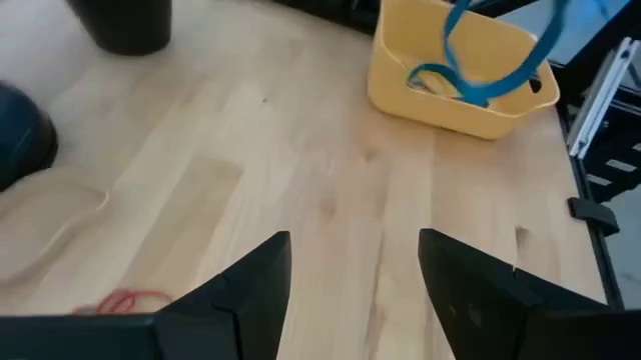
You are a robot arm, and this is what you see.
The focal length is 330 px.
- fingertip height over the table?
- I'd estimate 16.3cm.
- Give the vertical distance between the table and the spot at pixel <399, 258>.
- It's 0.0cm up.
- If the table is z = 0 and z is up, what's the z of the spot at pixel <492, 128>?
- It's 2.9cm up.
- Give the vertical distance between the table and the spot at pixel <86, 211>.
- It's 0.0cm up.
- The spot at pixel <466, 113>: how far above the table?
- It's 4.0cm up.
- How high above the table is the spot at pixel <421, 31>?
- It's 4.7cm up.
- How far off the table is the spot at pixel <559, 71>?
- Its height is 3.1cm.
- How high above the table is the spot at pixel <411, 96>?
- Its height is 4.2cm.
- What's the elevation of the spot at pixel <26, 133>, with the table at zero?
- It's 2.7cm up.
